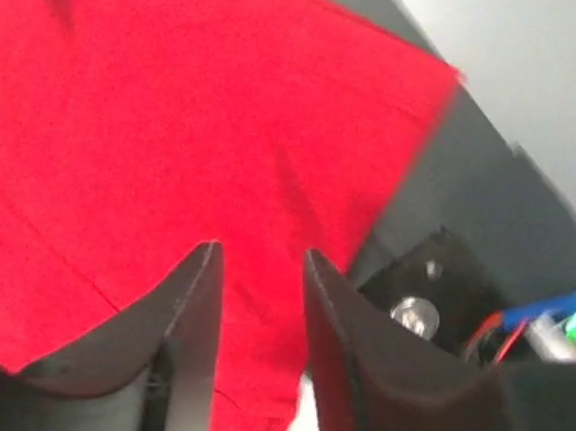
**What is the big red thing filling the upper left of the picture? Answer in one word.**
Cloth

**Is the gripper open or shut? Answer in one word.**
Open

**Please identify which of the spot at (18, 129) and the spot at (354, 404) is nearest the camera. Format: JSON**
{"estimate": "spot at (354, 404)"}

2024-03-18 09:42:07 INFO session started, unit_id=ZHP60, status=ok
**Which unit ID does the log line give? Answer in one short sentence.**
The unit ID in the log line is ZHP60.

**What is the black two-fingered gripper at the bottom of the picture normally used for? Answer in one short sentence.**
It is used for grasping and moving objects.

